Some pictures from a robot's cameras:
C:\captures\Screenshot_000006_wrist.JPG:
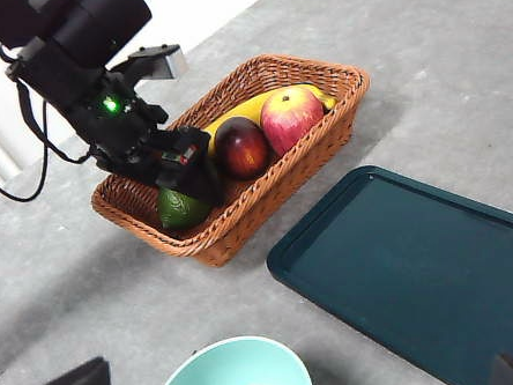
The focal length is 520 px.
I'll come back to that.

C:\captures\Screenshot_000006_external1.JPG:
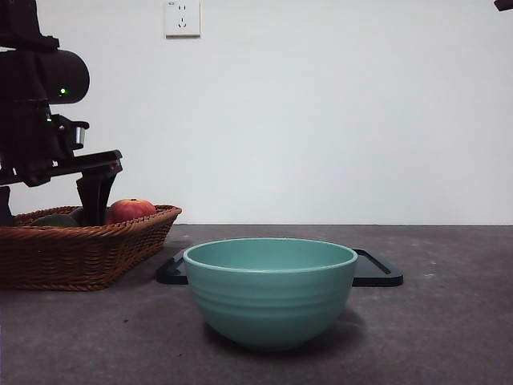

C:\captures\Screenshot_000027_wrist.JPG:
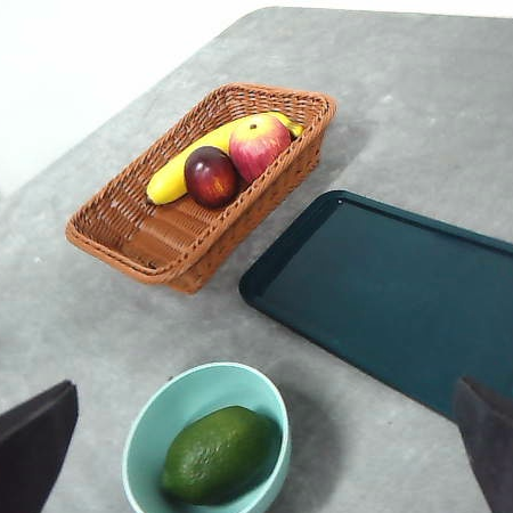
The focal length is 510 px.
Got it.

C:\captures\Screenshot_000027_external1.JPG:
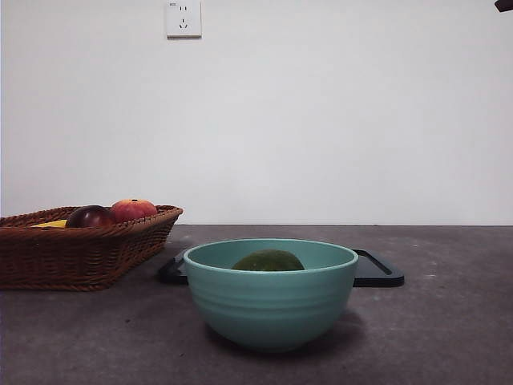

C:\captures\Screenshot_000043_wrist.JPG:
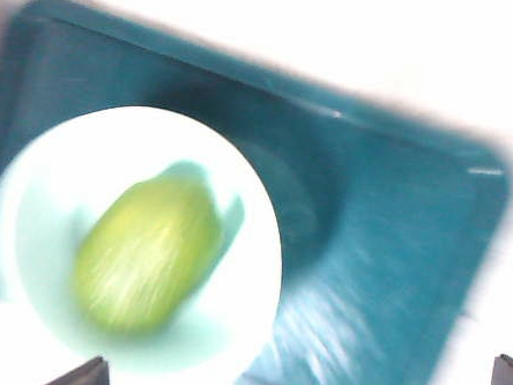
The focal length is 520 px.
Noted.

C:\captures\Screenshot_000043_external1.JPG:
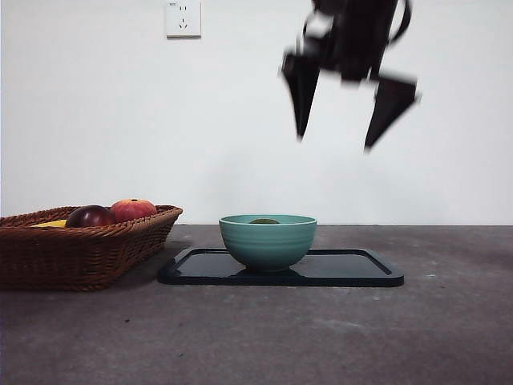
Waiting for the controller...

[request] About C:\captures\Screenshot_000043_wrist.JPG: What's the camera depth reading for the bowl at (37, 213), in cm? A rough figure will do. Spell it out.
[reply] Twenty-two centimetres
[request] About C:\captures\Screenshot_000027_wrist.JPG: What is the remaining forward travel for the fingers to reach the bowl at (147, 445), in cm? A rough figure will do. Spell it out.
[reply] Twenty centimetres
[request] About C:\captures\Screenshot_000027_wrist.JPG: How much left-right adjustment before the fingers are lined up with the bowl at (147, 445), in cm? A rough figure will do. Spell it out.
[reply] Nine centimetres to the left
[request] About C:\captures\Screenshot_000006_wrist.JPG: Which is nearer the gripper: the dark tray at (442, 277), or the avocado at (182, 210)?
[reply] The dark tray
